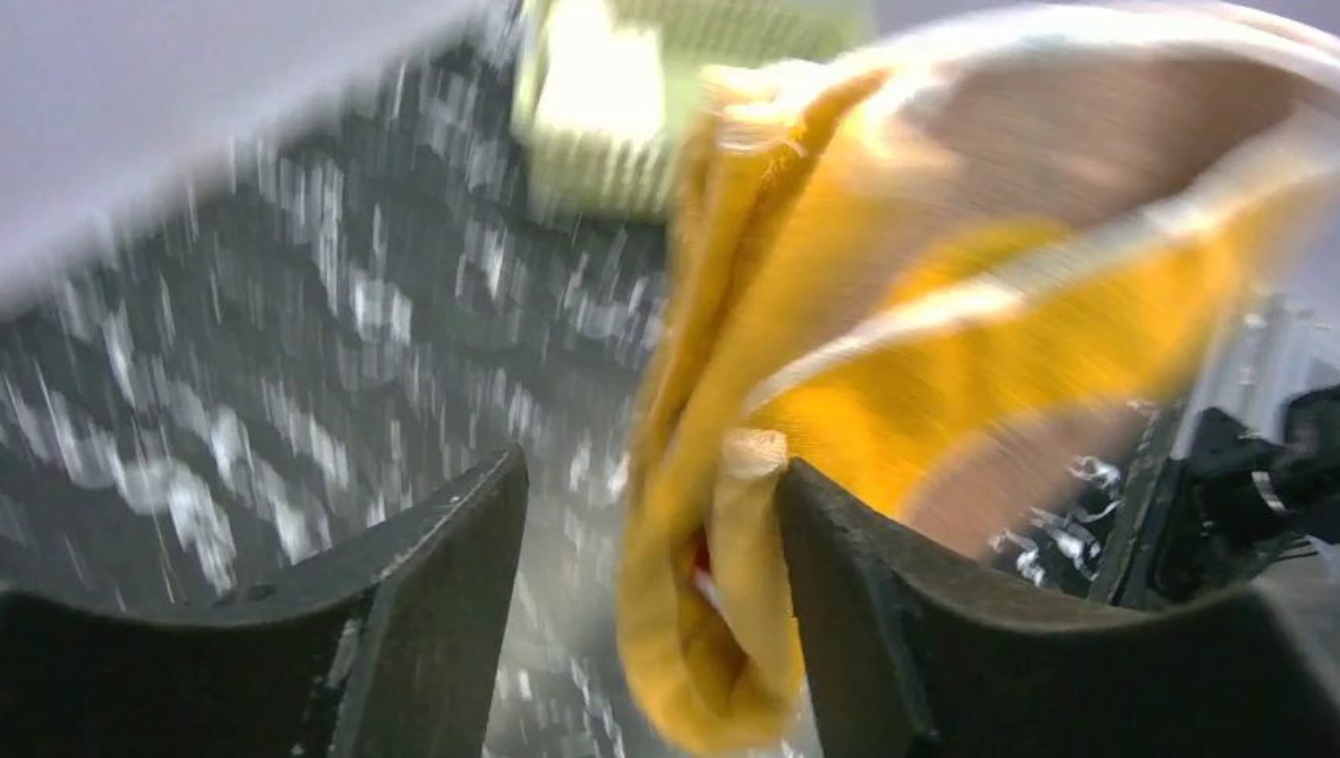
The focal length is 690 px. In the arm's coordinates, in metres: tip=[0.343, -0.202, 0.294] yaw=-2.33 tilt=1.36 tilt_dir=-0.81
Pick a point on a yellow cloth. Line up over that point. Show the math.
Yellow cloth: at (801, 269)
Where the gripper would land: (648, 471)
Error right in the picture ≈ 0.025 m
Error up in the picture ≈ 0.035 m
Picture right, in the arm's axes = (cos(yaw), sin(yaw)) = (cos(-2.33), sin(-2.33)) = (-0.688, -0.725)
Picture up, in the arm's axes = (-sin(yaw), cos(yaw)) = (0.725, -0.688)
Move = error right × picture right + error up × picture up = 0.025 × (-0.688, -0.725) + 0.035 × (0.725, -0.688) = (0.008, -0.042) m
Goal = tip + move = (0.343, -0.202) + (0.008, -0.042) = (0.351, -0.244) m
Distance to move = √(0.008² + (-0.042)²) = 0.043 m
Lined up before moving (within 0.02 m)? 0.043 ≥ 0.02, so no
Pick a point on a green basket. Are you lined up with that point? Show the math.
Green basket: at (602, 174)
Where the gripper would land: (648, 471)
Error right in the picture ≈ 0.017 m (measured parallel to the ground, though from here the point appears left of the landing spot)
Error up in the picture ≈ 0.333 m
Picture right, in the arm's axes = (cos(yaw), sin(yaw)) = (cos(-2.33), sin(-2.33)) = (-0.688, -0.725)
Picture up, in the arm's axes = (-sin(yaw), cos(yaw)) = (0.725, -0.688)
Move = error right × picture right + error up × picture up = 0.017 × (-0.688, -0.725) + 0.333 × (0.725, -0.688) = (0.230, -0.241) m
Goal = tip + move = (0.343, -0.202) + (0.230, -0.241) = (0.573, -0.443) m
Distance to move = √(0.230² + (-0.241)²) = 0.333 m
Lined up (within 0.02 m)? 0.333 ≥ 0.02, so no
